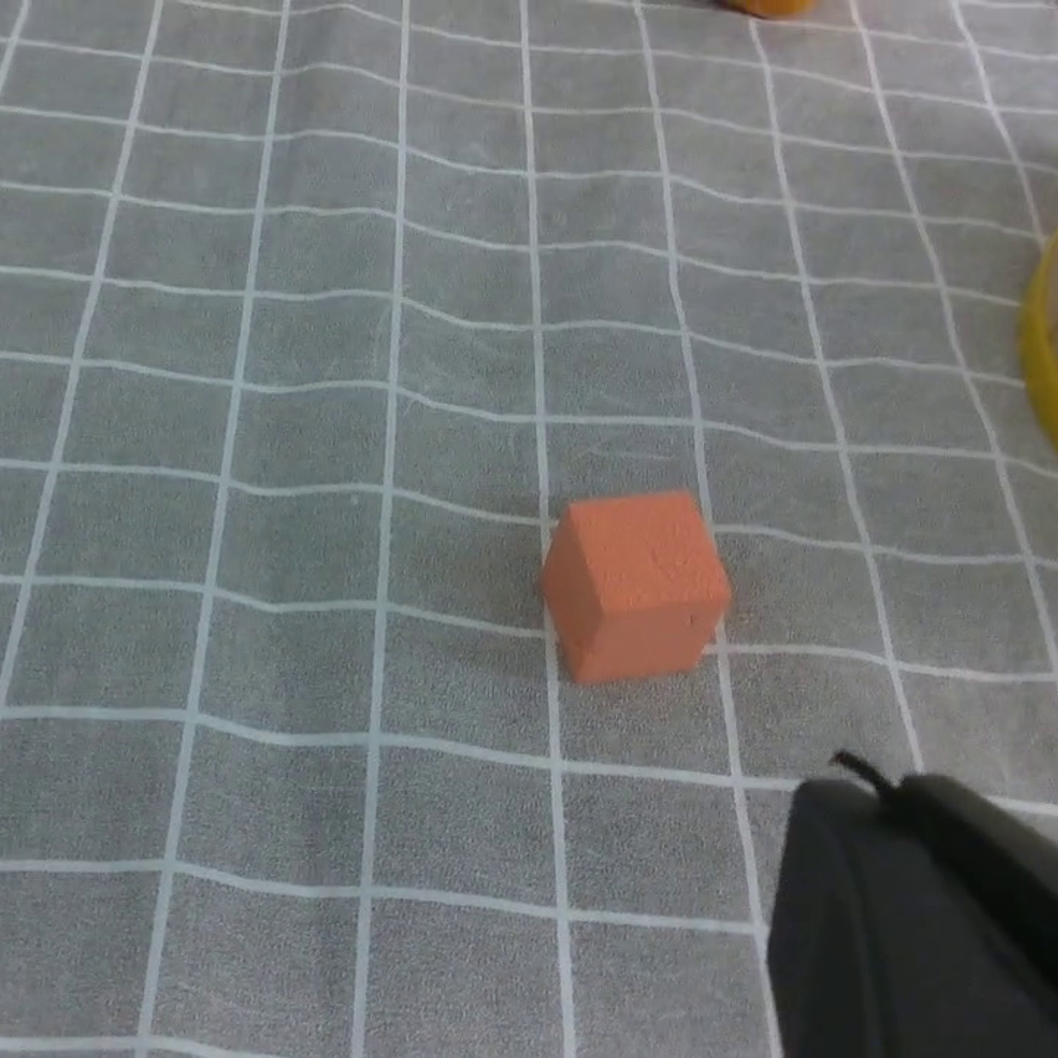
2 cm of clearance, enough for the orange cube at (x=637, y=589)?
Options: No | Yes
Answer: No
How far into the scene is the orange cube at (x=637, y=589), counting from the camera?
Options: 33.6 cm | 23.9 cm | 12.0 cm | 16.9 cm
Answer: 33.6 cm
